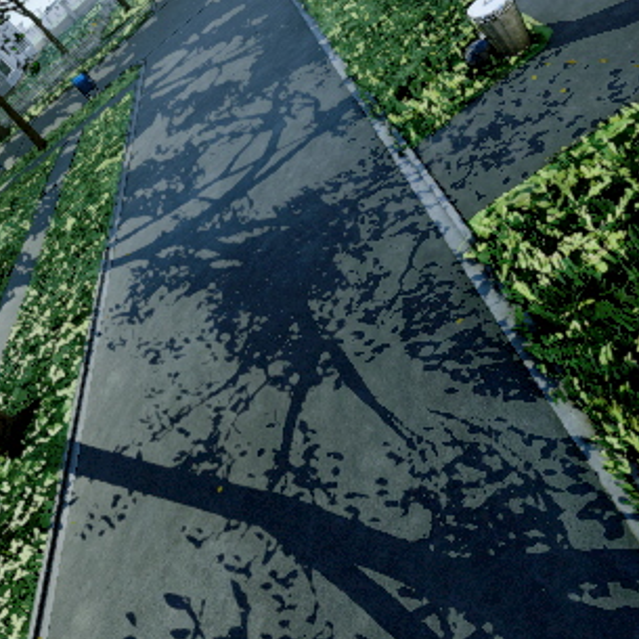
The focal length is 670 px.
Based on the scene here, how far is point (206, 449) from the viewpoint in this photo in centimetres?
913

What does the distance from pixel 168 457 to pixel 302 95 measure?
8617 millimetres

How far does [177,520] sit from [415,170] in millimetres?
5896

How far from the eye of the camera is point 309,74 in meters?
15.0

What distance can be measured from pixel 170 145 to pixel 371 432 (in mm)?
12356

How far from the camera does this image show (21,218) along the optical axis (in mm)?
21603

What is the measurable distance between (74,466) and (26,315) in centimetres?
635

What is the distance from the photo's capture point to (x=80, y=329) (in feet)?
44.7

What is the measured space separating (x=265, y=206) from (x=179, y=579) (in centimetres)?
650

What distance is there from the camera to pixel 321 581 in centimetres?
707

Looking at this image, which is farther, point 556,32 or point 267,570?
point 556,32

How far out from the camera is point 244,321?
10.4 metres

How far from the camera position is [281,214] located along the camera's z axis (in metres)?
11.7

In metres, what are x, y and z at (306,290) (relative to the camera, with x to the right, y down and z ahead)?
(-0.22, -0.48, 9.98)

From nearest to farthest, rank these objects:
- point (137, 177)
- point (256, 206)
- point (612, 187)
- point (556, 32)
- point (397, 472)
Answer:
1. point (397, 472)
2. point (612, 187)
3. point (556, 32)
4. point (256, 206)
5. point (137, 177)

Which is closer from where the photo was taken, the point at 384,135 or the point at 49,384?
the point at 384,135

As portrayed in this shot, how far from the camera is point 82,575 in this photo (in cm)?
905

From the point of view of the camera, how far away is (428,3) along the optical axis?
43.4ft

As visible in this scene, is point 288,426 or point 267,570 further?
point 288,426

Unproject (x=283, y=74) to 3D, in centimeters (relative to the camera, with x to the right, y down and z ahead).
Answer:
(-85, -609, 1592)

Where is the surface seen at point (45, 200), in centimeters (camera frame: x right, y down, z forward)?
(-937, -403, 2147)

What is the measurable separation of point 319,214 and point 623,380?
558cm

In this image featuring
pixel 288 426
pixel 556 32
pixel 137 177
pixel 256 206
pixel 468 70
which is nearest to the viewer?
pixel 288 426
